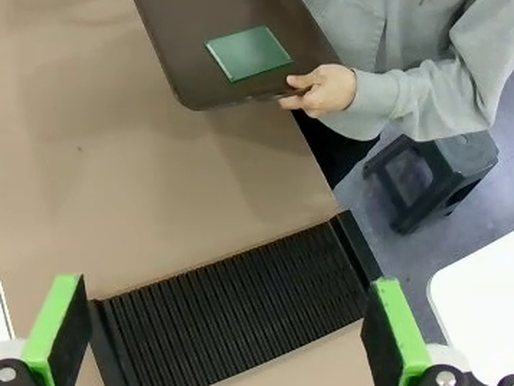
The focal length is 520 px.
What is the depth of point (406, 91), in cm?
74.0
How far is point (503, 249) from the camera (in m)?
0.925
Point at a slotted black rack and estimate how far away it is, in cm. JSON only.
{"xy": [172, 336], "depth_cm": 73.9}
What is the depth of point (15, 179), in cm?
84.0
